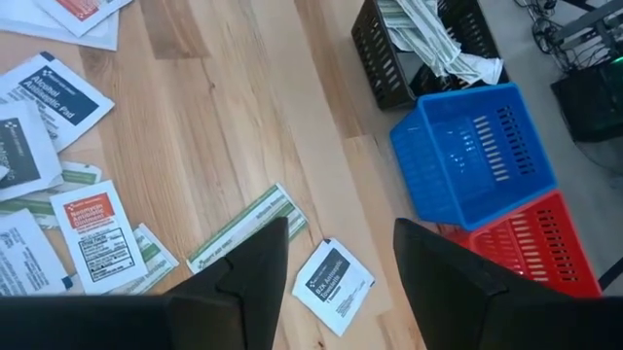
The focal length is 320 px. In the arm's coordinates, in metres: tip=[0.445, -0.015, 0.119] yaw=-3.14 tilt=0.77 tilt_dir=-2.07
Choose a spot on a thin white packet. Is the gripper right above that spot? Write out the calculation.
Thin white packet: pixel (29, 158)
Where the gripper would land: (249, 251)
Offset right in the image ≈ -0.129 m
Offset up in the image ≈ 0.045 m
Image right, in the arm's axes = (cos(yaw), sin(yaw)) = (cos(-3.14), sin(-3.14)) = (-1.000, -0.002)
Image up, in the arm's axes = (-sin(yaw), cos(yaw)) = (0.002, -1.000)
Move = offset right · image right + offset up · image up = -0.129 · (-1.000, -0.002) + 0.045 · (0.002, -1.000) = (0.129, -0.045) m
New position = tip + move = (0.445, -0.015) + (0.129, -0.045) = (0.574, -0.060) m
Distance to move = √(0.129² + (-0.045)²) = 0.137 m
Lined up (within 0.02 m)? 0.137 ≥ 0.02, so no
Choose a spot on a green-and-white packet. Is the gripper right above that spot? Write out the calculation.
Green-and-white packet: pixel (274, 205)
Where the gripper would land: (249, 251)
Offset right in the image ≈ 0.016 m
Offset up in the image ≈ 0.034 m
Image right, in the arm's axes = (cos(yaw), sin(yaw)) = (cos(-3.14), sin(-3.14)) = (-1.000, -0.002)
Image up, in the arm's axes = (-sin(yaw), cos(yaw)) = (0.002, -1.000)
Move = offset right · image right + offset up · image up = 0.016 · (-1.000, -0.002) + 0.034 · (0.002, -1.000) = (-0.016, -0.034) m
New position = tip + move = (0.445, -0.015) + (-0.016, -0.034) = (0.429, -0.049) m
Distance to move = √((-0.016)² + (-0.034)²) = 0.038 m
Lined up (within 0.02 m)? 0.038 ≥ 0.02, so no
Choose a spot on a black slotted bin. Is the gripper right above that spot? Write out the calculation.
Black slotted bin: pixel (396, 92)
Where the gripper would land: (249, 251)
Offset right in the image ≈ 0.109 m
Offset up in the image ≈ 0.133 m
Image right, in the arm's axes = (cos(yaw), sin(yaw)) = (cos(-3.14), sin(-3.14)) = (-1.000, -0.002)
Image up, in the arm's axes = (-sin(yaw), cos(yaw)) = (0.002, -1.000)
Move = offset right · image right + offset up · image up = 0.109 · (-1.000, -0.002) + 0.133 · (0.002, -1.000) = (-0.109, -0.133) m
New position = tip + move = (0.445, -0.015) + (-0.109, -0.133) = (0.336, -0.148) m
Distance to move = √((-0.109)² + (-0.133)²) = 0.172 m
Lined up (within 0.02 m)? 0.172 ≥ 0.02, so no
